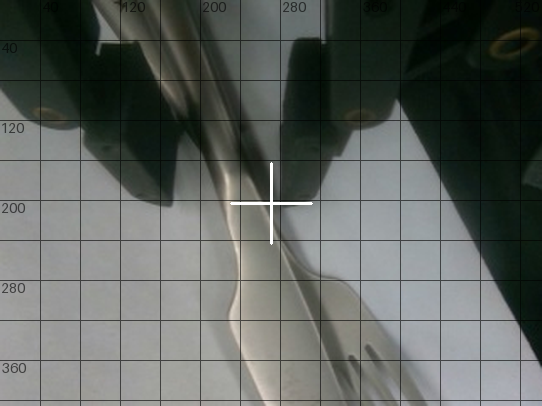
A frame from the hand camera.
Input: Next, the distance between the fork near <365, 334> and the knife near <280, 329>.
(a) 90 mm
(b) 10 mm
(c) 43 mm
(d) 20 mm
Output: d
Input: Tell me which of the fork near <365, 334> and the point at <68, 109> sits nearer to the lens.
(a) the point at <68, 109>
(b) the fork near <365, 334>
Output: a
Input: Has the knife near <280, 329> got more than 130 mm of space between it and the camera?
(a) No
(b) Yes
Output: a
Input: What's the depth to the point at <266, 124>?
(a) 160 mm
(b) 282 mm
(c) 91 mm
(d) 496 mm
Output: c
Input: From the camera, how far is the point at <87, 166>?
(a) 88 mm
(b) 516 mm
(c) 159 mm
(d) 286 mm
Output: a
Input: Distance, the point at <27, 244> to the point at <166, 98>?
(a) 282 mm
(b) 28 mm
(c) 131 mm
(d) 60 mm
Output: d
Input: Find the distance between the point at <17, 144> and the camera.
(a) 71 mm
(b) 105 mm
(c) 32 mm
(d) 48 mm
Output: b
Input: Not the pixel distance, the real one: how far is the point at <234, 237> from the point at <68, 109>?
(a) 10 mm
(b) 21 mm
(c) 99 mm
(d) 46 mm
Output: d
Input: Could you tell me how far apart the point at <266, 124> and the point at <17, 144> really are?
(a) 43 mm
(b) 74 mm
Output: b
